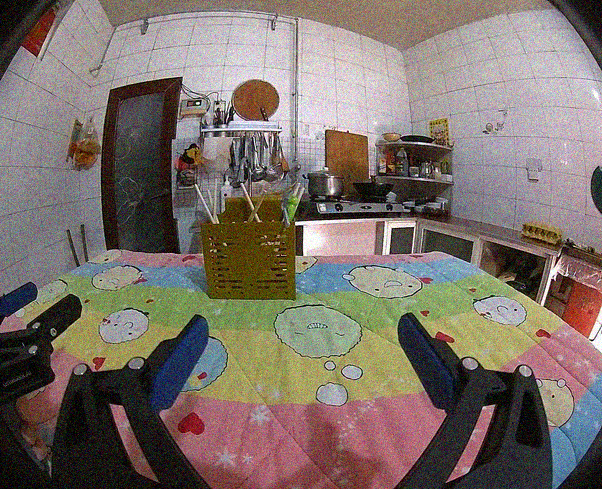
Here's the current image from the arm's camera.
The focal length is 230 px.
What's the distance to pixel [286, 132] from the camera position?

Along the camera's viewing axis, pixel [286, 132] is 1.66 metres out.

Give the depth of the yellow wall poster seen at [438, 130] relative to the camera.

The camera sees the yellow wall poster seen at [438, 130] at a depth of 1.78 metres.

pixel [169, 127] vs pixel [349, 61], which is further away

Comparing how far pixel [169, 127] and pixel [349, 61] are from the camera, the farther is pixel [349, 61].

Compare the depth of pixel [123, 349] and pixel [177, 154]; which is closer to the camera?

Of pixel [123, 349] and pixel [177, 154], the camera is closer to pixel [123, 349].

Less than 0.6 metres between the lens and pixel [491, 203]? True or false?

False

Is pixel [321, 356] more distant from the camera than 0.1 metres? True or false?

True

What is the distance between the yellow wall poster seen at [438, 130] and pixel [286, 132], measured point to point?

From the yellow wall poster seen at [438, 130] to pixel [286, 132] it is 1.49 metres.

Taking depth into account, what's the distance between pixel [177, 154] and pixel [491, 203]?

A straight line from pixel [177, 154] to pixel [491, 203] would be 2.48 metres long.

